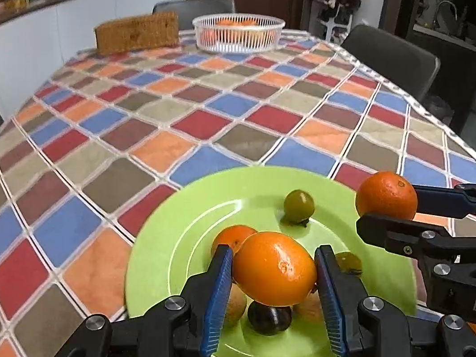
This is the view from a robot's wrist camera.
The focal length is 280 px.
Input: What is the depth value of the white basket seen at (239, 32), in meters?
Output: About 0.646 meters
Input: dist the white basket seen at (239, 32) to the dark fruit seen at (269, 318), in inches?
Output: About 27.2 inches
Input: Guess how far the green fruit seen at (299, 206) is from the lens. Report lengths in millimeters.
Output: About 234 millimeters
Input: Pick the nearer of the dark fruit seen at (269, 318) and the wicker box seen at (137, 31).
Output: The dark fruit
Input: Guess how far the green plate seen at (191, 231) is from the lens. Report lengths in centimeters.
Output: About 21.9 centimeters
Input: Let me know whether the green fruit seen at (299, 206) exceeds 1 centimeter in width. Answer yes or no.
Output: Yes
